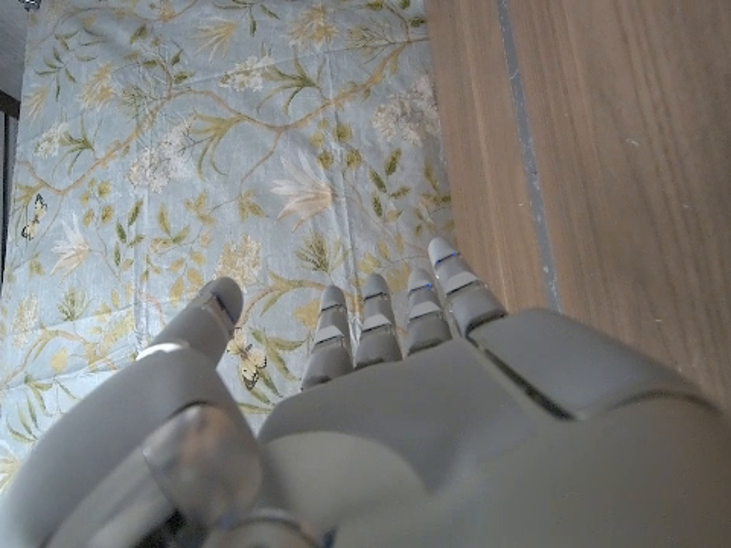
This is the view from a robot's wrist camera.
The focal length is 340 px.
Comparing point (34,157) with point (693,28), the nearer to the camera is point (693,28).
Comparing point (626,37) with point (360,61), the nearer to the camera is point (626,37).
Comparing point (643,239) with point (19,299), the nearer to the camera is point (643,239).
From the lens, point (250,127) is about 56.3 cm away.
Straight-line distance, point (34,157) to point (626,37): 92.0 cm.
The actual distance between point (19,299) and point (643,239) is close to 85.9 cm.
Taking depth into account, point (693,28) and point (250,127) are 53.9 cm apart.
